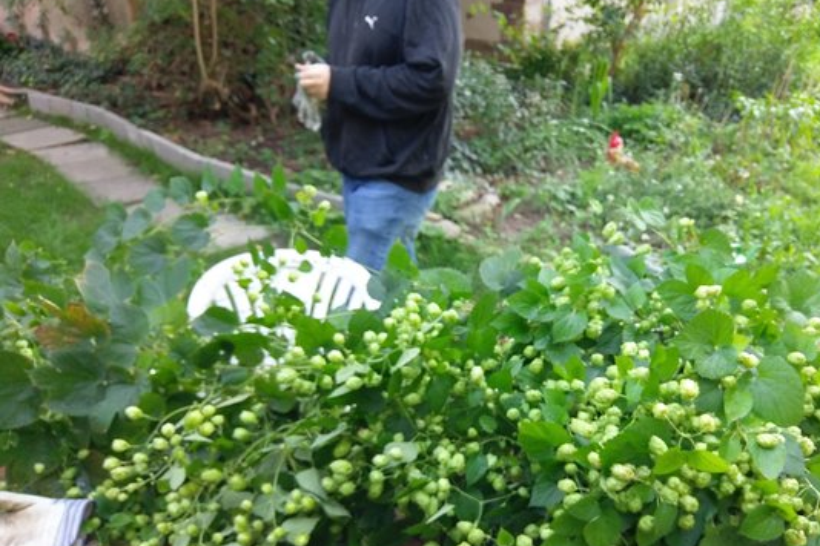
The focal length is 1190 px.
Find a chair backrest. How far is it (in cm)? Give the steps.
Location: (284, 278)
Edge pixels: (192, 289), (367, 281)
Size in the image = sqrt((367 - 192)**2 + (289 - 281)**2) = 175 px
Physical size ~ 43.0 cm
Distance = focal length * physical size / size in the image = 1190 * 43.0 / 175 = 292.4 cm
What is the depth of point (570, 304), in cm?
232.9
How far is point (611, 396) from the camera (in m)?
2.144
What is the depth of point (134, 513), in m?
2.365
